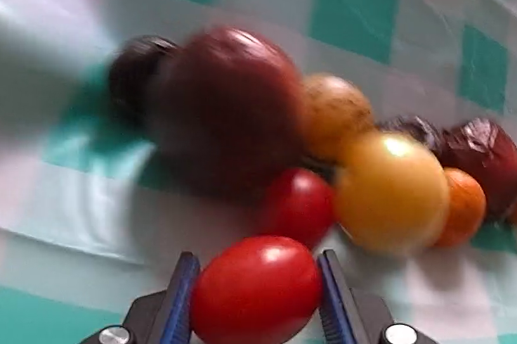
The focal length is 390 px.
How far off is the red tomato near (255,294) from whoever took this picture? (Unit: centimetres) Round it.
10 centimetres
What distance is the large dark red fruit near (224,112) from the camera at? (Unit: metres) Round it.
0.13 metres
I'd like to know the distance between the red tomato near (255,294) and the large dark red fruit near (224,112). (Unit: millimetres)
60 millimetres
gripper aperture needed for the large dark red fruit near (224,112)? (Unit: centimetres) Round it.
6 centimetres
